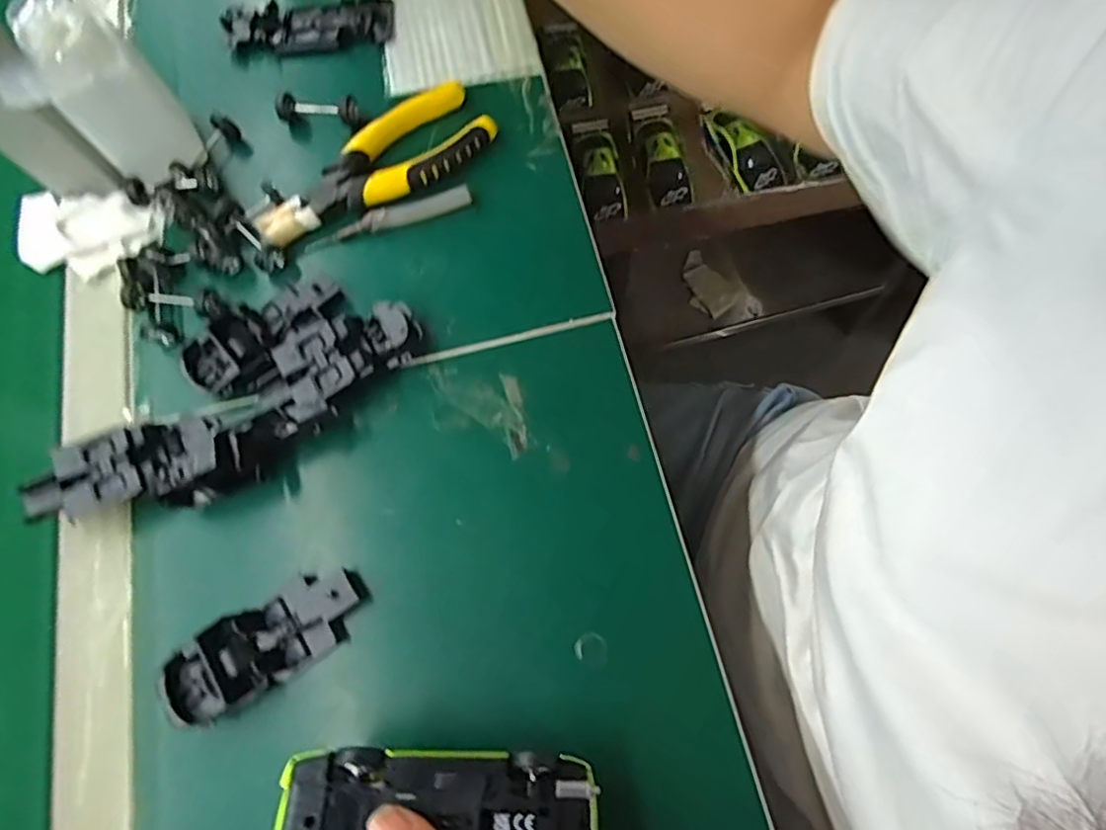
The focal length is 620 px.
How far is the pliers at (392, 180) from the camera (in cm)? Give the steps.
Edge pixels: (269, 244), (486, 115)
True size across the view ≈ 16.6 cm
Size in pixels = sqrt((486 - 269)^2 + (244 - 115)^2) = 252 px
Depth = focal length * true size / size in pixels = 620 * 16.6 / 252 = 40.8 cm
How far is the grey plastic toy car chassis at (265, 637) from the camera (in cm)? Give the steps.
Edge pixels: (164, 699), (367, 588)
True size across the view ≈ 11.9 cm
Size in pixels = sqrt((367 - 164)^2 + (699 - 588)^2) = 231 px
Depth = focal length * true size / size in pixels = 620 * 11.9 / 231 = 31.9 cm
